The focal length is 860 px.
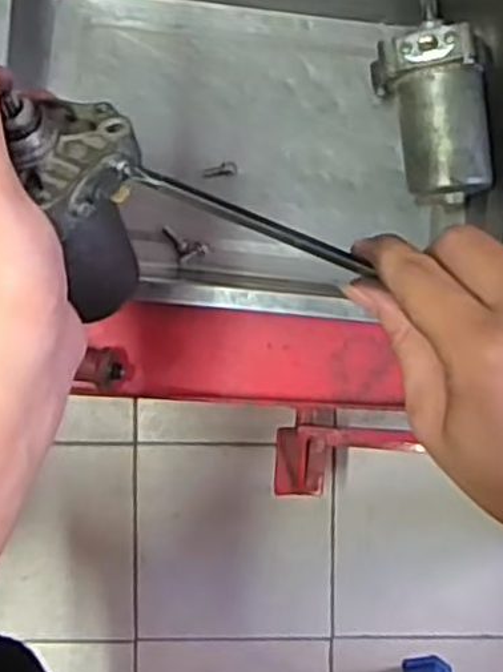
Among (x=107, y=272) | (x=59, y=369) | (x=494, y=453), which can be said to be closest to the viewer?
(x=494, y=453)

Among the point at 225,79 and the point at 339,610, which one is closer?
the point at 225,79

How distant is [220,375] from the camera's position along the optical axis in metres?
0.528

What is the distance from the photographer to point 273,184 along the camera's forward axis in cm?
53.3

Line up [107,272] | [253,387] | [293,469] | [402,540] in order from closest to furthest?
[107,272] < [253,387] < [293,469] < [402,540]

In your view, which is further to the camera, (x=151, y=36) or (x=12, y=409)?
(x=151, y=36)

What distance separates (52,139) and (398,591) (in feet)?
2.083

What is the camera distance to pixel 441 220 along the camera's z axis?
0.533m

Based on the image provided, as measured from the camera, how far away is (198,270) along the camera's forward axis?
0.525 metres

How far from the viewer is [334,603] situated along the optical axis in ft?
2.742

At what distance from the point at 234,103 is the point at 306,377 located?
17.3 cm

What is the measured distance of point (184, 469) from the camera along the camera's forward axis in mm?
841

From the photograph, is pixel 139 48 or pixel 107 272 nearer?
pixel 107 272

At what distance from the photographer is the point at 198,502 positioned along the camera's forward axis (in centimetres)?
84.0

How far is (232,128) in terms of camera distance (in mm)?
535

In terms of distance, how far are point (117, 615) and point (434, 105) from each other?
1.907 feet

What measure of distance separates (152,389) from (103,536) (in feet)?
1.190

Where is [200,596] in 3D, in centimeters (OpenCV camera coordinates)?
(-5.1, 26.0, 83.6)

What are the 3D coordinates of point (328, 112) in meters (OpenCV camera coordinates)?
(0.047, -0.137, 0.539)

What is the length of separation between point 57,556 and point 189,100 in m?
0.498

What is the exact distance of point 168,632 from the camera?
2.731 feet

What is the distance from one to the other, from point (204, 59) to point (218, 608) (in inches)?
20.92

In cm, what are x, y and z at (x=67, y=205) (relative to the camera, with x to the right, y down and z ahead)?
(-6.7, -4.7, 31.8)
